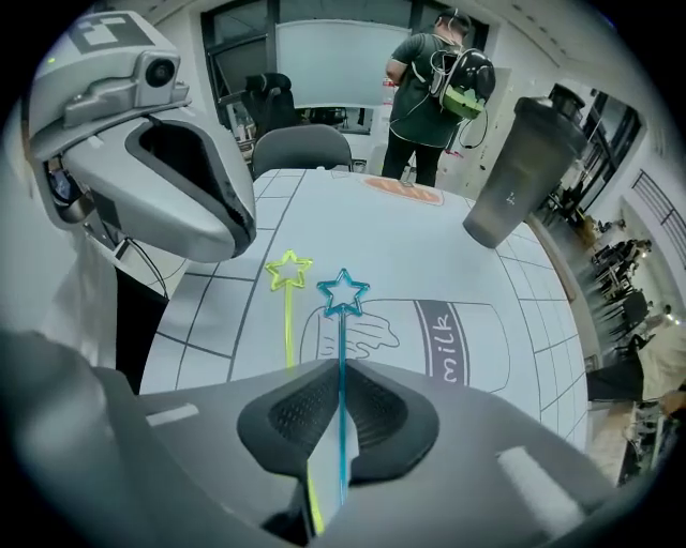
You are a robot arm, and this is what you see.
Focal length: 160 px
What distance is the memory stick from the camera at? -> no memory stick in this image
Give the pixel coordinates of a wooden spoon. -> not in the image
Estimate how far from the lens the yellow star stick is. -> about 12.1 centimetres
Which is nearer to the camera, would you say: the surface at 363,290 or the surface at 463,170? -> the surface at 363,290
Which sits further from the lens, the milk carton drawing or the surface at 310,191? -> the surface at 310,191
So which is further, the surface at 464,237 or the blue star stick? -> the surface at 464,237
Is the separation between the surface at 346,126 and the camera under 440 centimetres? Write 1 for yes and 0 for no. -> 1
